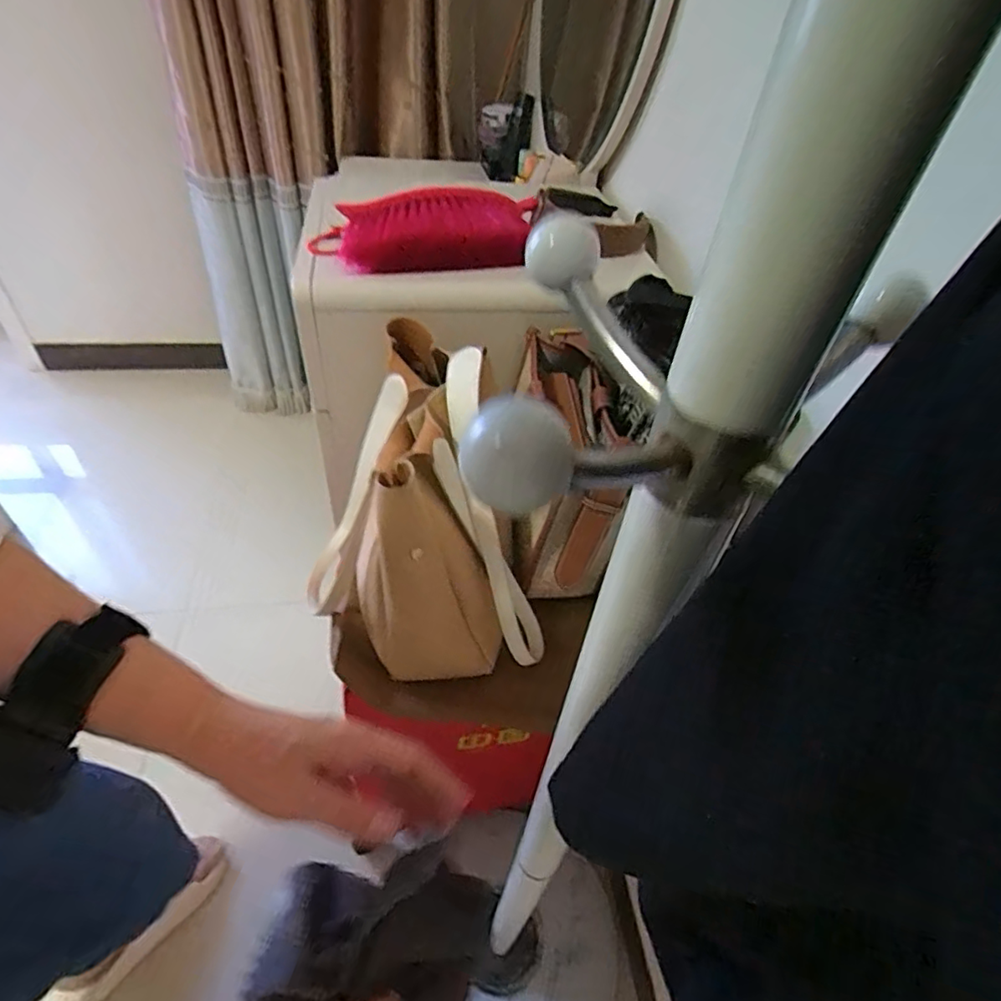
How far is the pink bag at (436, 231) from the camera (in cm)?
63.5
